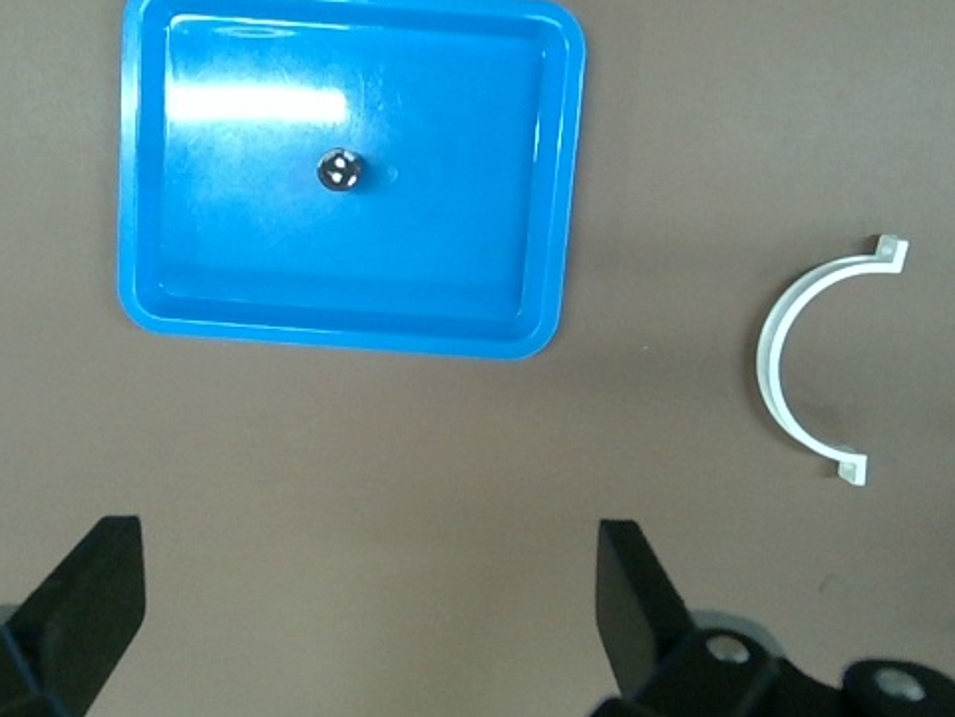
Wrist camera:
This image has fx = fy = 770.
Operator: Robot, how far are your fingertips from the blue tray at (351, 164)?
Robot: Approximately 41.1 centimeters
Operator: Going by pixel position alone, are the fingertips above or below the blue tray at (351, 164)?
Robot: Below
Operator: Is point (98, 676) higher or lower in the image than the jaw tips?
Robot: Lower
